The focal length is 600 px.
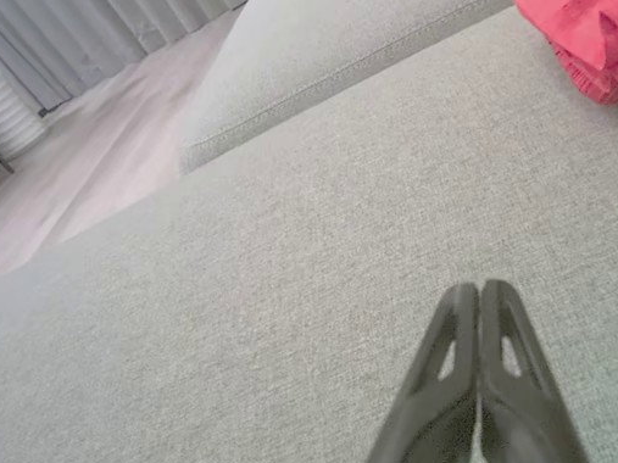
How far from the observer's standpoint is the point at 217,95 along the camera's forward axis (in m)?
0.761

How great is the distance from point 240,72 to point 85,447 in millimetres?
565

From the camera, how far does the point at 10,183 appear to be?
3.172 metres

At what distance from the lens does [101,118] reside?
3.270 meters

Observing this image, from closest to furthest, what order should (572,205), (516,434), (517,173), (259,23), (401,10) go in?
(516,434) → (572,205) → (517,173) → (401,10) → (259,23)

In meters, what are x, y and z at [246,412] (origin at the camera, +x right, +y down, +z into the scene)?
(-0.021, 0.065, 0.227)

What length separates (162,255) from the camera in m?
0.368

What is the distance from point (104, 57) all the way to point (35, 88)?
47.5 centimetres

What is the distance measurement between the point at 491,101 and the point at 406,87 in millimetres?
94

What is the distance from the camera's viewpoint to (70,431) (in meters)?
0.283

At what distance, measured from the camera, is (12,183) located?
10.311ft

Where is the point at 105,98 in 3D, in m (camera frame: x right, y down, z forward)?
(-1.065, -0.724, 3.686)

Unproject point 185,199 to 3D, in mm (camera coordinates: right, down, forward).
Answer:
(-77, -21, 430)

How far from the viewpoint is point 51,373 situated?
334mm

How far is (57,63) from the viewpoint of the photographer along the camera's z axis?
13.804ft

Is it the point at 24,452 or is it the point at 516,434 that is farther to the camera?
the point at 24,452

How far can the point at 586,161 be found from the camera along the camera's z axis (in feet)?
0.716

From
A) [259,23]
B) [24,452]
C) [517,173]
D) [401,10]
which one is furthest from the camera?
[259,23]

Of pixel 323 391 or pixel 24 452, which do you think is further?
pixel 24 452

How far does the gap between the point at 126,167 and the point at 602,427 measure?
2246 mm

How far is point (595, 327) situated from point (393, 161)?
0.155 metres

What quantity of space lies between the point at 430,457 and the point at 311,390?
0.496ft

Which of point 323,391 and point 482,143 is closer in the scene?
point 323,391
